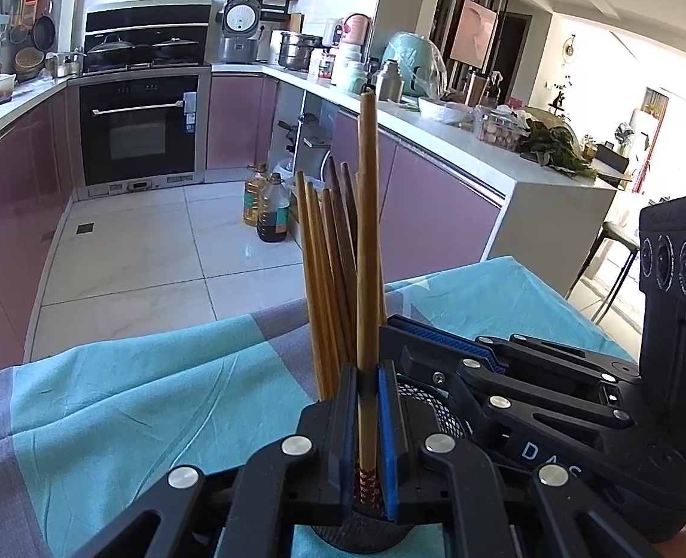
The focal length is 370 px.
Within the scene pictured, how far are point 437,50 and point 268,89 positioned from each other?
3.459 ft

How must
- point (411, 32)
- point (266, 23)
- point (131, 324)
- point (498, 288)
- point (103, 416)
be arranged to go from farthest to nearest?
point (266, 23)
point (411, 32)
point (131, 324)
point (498, 288)
point (103, 416)

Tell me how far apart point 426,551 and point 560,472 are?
0.204 m

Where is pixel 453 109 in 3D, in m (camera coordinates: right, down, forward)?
(0.330, -0.516, 1.005)

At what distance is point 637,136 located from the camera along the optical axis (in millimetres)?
3351

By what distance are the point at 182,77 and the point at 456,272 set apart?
209.8cm

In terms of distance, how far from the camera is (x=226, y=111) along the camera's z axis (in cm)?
207.2

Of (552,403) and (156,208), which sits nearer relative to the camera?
(552,403)

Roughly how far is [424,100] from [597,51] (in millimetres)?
4462

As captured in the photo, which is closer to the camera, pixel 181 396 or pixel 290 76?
pixel 181 396

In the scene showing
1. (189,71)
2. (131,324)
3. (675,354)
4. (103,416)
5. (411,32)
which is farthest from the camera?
(189,71)

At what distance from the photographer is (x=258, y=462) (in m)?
0.073

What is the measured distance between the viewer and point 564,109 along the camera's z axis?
12.361ft

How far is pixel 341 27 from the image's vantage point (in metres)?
1.570

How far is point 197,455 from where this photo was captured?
233 mm

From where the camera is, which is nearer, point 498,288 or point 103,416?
point 103,416

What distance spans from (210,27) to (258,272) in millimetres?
1848

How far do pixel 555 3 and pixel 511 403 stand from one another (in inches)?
198.18

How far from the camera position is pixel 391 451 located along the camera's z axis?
79 mm

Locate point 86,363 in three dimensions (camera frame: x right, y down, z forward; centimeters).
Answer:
(-23.0, 7.4, 26.4)

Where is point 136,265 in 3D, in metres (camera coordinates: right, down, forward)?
(-0.963, -0.062, 1.526)

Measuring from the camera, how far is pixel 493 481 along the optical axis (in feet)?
0.200

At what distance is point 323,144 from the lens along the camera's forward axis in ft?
5.341
